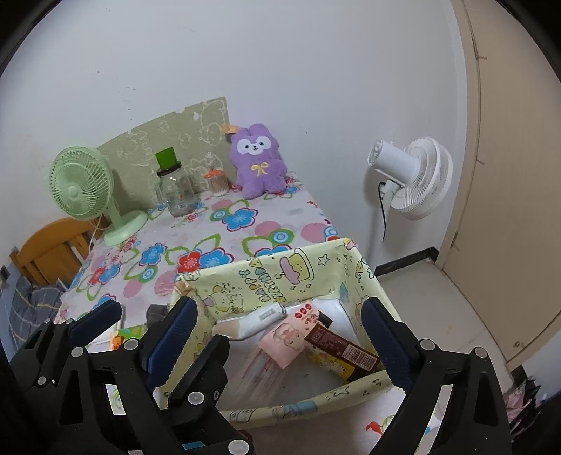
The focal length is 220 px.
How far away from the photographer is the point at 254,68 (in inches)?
18.64

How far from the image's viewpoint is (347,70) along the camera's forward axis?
0.505 meters

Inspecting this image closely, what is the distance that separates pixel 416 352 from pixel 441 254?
1.372m

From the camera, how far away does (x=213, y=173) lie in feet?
1.801

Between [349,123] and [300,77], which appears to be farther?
[349,123]

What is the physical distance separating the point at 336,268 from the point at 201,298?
0.161 meters

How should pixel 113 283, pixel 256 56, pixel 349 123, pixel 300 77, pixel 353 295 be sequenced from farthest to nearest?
pixel 349 123, pixel 300 77, pixel 256 56, pixel 113 283, pixel 353 295

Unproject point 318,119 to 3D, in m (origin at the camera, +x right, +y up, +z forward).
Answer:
(0.127, 0.381, 0.601)

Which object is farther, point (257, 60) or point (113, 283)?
point (257, 60)

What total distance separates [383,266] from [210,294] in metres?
1.120

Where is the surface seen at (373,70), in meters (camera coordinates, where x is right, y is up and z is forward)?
(0.317, 0.569, 0.506)

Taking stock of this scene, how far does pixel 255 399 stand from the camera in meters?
0.172

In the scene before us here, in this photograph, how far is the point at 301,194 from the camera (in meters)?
0.537

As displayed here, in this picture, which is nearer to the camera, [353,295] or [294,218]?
[353,295]

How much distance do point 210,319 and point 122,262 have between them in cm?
35.4

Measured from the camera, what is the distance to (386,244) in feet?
3.304

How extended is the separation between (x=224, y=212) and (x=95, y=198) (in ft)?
1.160

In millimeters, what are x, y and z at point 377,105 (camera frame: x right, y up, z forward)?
(342, 468, 587)

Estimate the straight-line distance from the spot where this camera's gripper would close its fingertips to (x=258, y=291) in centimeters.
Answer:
11.4

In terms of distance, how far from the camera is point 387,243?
100.6 cm

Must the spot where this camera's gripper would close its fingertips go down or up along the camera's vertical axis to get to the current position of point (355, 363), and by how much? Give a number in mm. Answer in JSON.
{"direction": "down", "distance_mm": 70}

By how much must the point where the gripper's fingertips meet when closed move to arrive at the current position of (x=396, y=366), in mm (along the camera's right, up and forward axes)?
(45, -14, -64)

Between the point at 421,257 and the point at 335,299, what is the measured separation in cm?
122.9

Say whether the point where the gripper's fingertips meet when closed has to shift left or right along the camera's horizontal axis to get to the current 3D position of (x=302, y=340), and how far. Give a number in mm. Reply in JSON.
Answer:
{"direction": "right", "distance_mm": 24}

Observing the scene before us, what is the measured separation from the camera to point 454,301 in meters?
0.897

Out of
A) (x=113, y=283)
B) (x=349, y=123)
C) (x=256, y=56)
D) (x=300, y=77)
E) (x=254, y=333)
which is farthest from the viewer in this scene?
(x=349, y=123)

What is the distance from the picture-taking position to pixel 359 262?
19.9 centimetres
